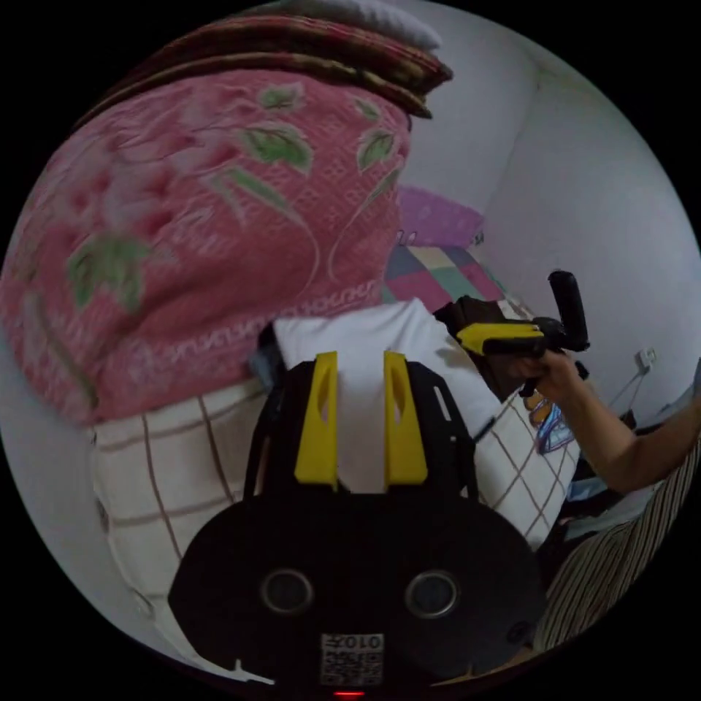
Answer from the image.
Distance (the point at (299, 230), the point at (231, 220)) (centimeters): 9.5
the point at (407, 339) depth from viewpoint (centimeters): 29.3
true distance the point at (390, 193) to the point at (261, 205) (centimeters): 22.3
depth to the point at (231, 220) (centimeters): 18.3
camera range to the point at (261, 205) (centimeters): 19.0
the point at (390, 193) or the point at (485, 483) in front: point at (390, 193)
